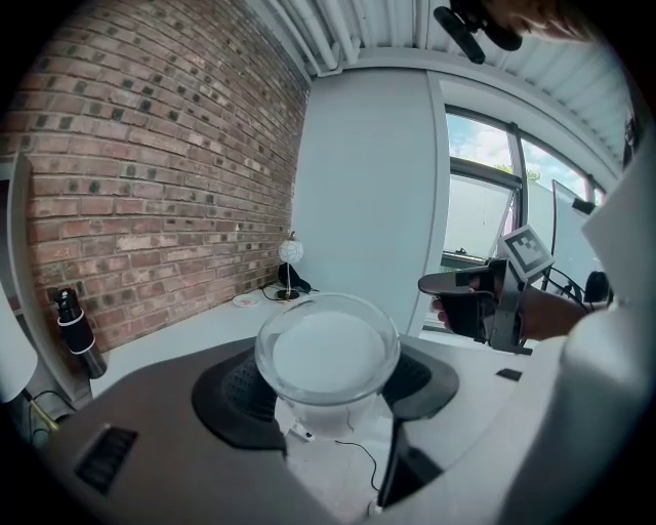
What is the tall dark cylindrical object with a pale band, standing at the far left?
A bottle or flask
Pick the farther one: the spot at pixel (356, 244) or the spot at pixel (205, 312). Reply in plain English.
My answer is the spot at pixel (356, 244).
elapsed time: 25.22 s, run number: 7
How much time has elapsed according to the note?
The elapsed time is 25.22 s.
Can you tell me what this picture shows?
A wide-angle view of a room shows a clear round vessel between dark gripper jaws, with a white surface, walls and windows behind and a person's hand holding a device on the right.
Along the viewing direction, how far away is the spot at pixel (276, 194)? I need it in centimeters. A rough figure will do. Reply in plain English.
About 99 centimeters.
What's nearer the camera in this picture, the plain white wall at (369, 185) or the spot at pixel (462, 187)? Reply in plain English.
The plain white wall at (369, 185), by the look of it.
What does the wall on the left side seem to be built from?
Reddish bricks
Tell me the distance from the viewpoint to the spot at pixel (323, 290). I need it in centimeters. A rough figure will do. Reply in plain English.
I'd say 121 centimeters.
